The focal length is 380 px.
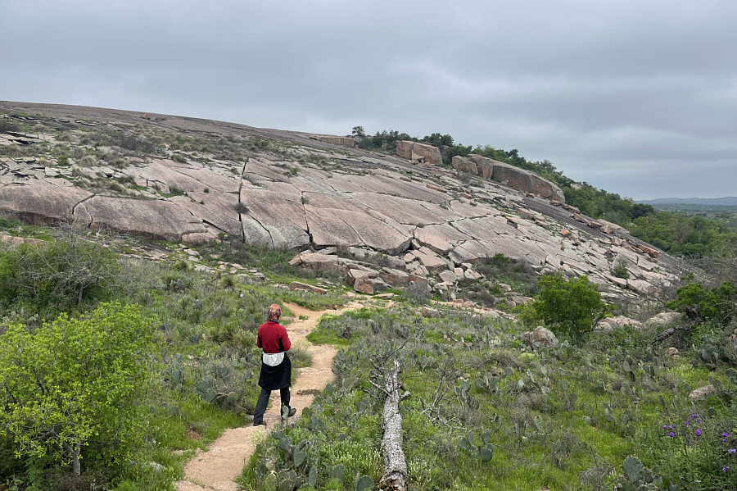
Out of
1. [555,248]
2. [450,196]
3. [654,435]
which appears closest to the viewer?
[654,435]

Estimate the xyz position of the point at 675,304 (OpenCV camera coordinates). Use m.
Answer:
(9.01, 1.73, 11.09)

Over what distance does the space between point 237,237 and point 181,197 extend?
509cm

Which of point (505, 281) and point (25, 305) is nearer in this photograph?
point (25, 305)

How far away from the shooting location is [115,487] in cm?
367

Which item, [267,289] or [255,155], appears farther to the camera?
[255,155]

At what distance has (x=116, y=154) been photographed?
27.6 meters

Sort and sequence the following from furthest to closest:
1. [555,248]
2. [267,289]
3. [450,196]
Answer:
[450,196] → [555,248] → [267,289]

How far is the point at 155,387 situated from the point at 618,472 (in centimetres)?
688

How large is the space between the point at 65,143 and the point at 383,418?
33581 mm

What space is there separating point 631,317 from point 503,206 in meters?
27.8

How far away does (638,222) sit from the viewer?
2382 inches

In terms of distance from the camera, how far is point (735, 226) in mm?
78062

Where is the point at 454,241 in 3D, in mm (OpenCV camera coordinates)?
(6598, -316, 29125)

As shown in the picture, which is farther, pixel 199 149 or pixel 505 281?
pixel 199 149

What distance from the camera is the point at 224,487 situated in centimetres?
423

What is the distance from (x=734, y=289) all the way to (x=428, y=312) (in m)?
9.33

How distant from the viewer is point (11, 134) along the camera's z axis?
28.4 meters

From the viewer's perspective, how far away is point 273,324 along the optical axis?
241 inches

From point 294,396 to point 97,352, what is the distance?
4.16 meters

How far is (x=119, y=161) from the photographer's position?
1022 inches

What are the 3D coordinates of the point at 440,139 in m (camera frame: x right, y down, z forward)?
(13.11, -19.10, 68.31)

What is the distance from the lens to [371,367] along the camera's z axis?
27.6 ft
